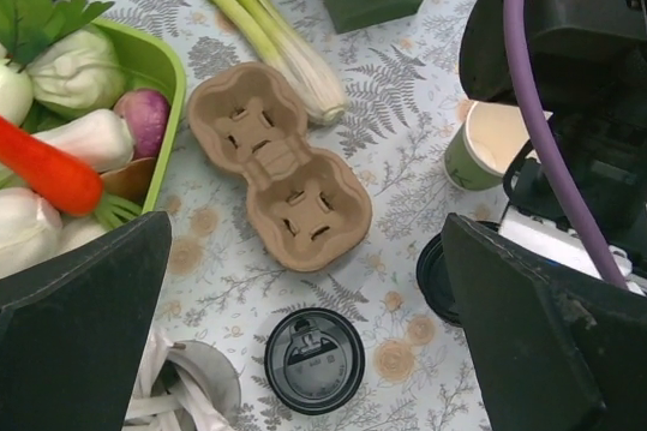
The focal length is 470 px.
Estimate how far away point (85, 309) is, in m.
0.095
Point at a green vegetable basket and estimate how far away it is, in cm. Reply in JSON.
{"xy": [150, 64], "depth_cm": 50.3}
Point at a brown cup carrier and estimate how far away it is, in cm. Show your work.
Pixel: (309, 205)
Edges: (219, 74), (340, 255)
Size in the image = sqrt((340 - 219)**2 + (255 - 74)**2) = 218 px
True size ~ 21.1 cm
Distance = focal length * true size / size in the image = 470 * 21.1 / 218 = 45.5 cm
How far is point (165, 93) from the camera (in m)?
0.525
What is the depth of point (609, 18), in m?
0.184
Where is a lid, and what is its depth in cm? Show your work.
Pixel: (313, 354)
Edges: (265, 361), (364, 361)
Size in the image = 364 - 265 = 99 px
True size ~ 9.1 cm
Distance = focal length * true size / size in the image = 470 * 9.1 / 99 = 43.2 cm
